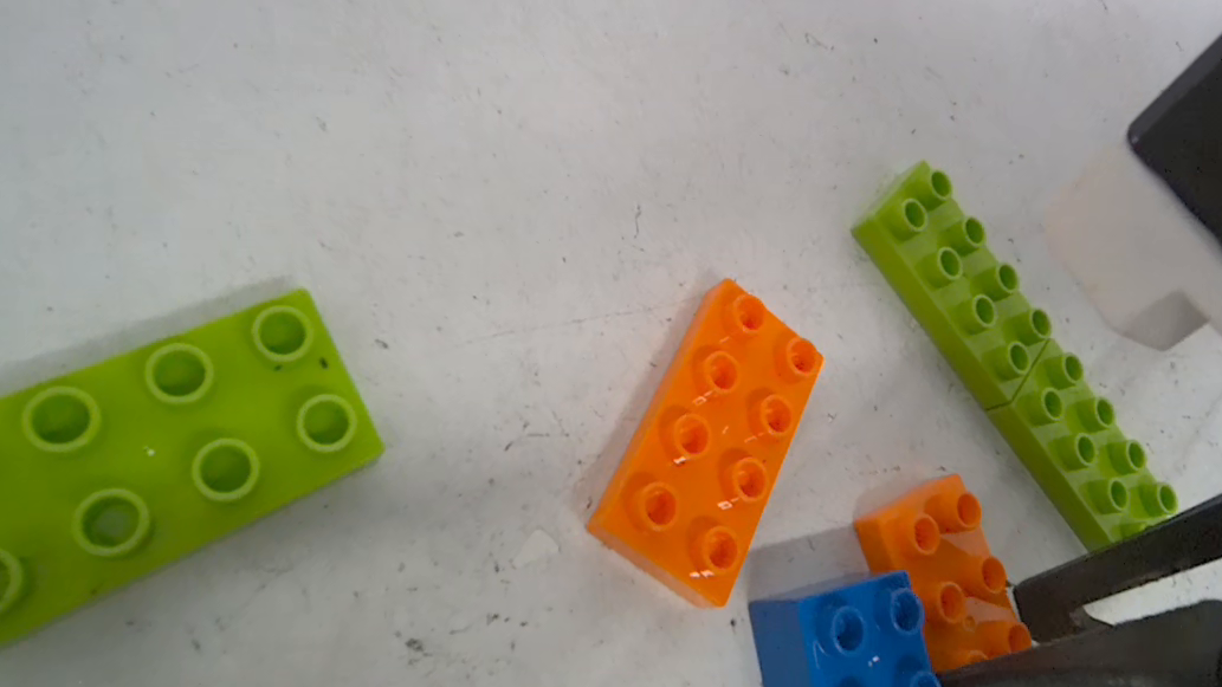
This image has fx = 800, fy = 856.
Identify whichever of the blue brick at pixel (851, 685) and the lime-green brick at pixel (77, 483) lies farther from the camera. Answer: From the camera's viewpoint, the farther of the blue brick at pixel (851, 685) and the lime-green brick at pixel (77, 483) is the blue brick.
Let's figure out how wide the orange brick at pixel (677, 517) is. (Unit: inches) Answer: Measured across, the orange brick at pixel (677, 517) comes to 1.2 inches.
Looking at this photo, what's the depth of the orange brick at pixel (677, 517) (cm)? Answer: The orange brick at pixel (677, 517) is at a depth of 15.9 centimeters.
